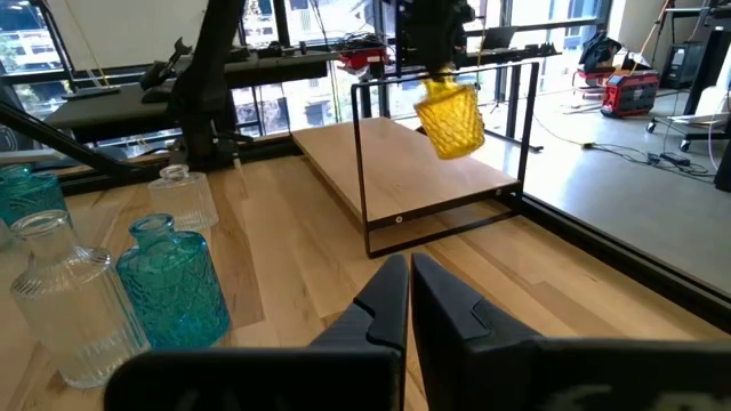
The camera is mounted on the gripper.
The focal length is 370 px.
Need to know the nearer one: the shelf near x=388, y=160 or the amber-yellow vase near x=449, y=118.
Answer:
the amber-yellow vase
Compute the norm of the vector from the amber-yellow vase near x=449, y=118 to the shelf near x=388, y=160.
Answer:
12.9 cm
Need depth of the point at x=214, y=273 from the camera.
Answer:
30.3 cm
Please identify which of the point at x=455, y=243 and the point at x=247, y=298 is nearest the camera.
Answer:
the point at x=247, y=298
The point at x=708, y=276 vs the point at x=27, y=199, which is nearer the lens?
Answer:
the point at x=27, y=199
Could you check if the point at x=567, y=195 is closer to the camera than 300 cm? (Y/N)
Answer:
Y
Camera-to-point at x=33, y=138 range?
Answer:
56.9 cm
